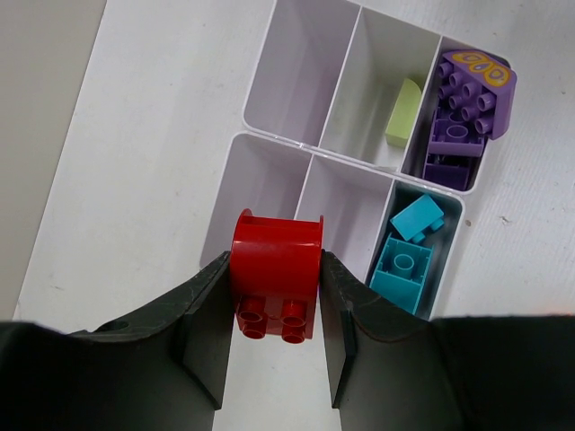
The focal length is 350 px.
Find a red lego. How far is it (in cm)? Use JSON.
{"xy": [276, 253], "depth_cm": 12.7}
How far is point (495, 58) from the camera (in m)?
0.223
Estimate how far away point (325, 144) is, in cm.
22.9
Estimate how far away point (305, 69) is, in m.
0.269
